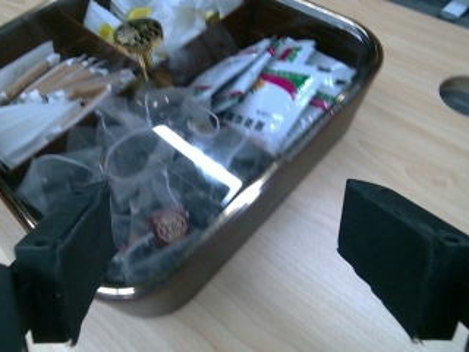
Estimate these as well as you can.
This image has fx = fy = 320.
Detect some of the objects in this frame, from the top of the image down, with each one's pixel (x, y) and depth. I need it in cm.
1. gold spoon: [139, 37]; 20.6 cm
2. red wrapped candy: [170, 226]; 16.9 cm

